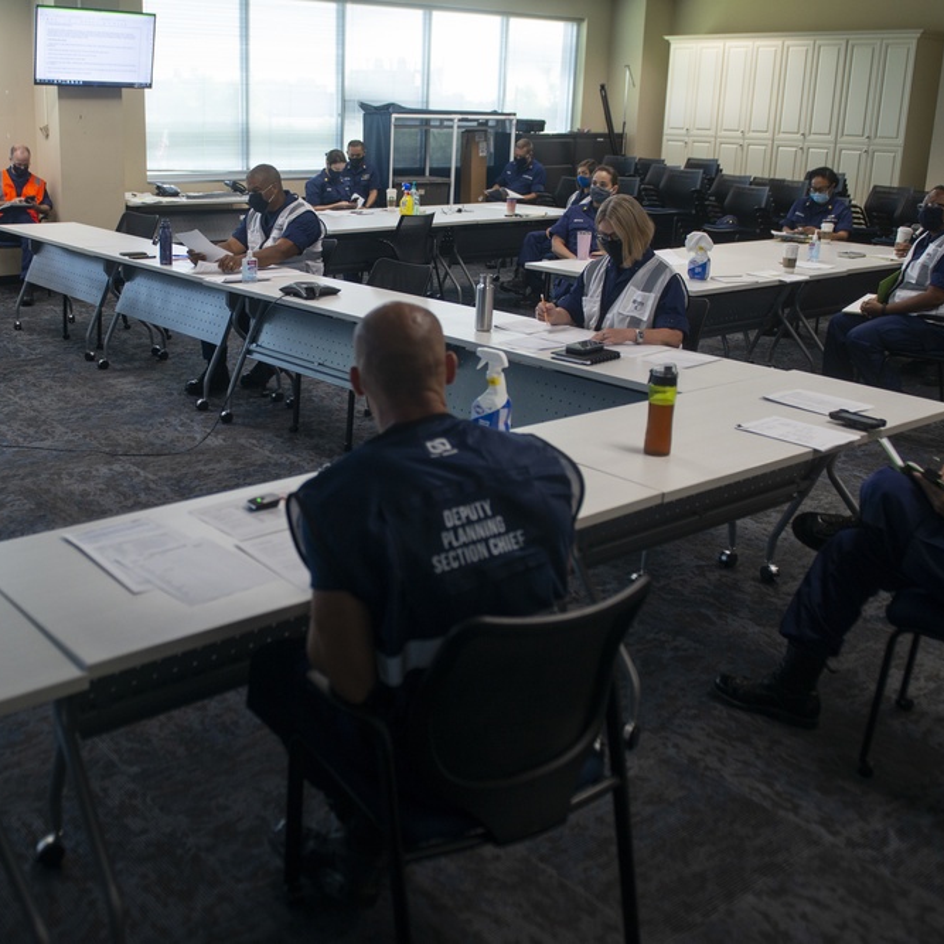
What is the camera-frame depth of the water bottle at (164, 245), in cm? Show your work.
Edges: (164, 218), (164, 265)
Real size parallel to the image plane ≈ 25.0 cm
Size in the image = 265 − 218 = 47 px
Focal length ≈ 1140 px
Distance = focal length × real size ÷ size in the image = 1140 × 25.0 ÷ 47 = 606.4 cm
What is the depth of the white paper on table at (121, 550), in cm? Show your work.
Edges: (82, 530), (155, 588)
Real size parallel to the image plane ≈ 17.8 cm
Size in the image = √((155 − 82)² + (588 − 530)²) = 93 px
Distance = focal length × real size ÷ size in the image = 1140 × 17.8 ÷ 93 = 218.2 cm
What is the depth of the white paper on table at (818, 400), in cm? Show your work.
Edges: (773, 393), (867, 411)
Real size parallel to the image plane ≈ 28.9 cm
Size in the image = √((867 − 773)² + (411 − 393)²) = 96 px
Distance = focal length × real size ÷ size in the image = 1140 × 28.9 ÷ 96 = 343.2 cm
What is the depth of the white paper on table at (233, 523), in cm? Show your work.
Edges: (190, 514), (284, 515)
Real size parallel to the image plane ≈ 19.1 cm
Size in the image = √((284 − 190)² + (515 − 514)²) = 94 px
Distance = focal length × real size ÷ size in the image = 1140 × 19.1 ÷ 94 = 231.6 cm
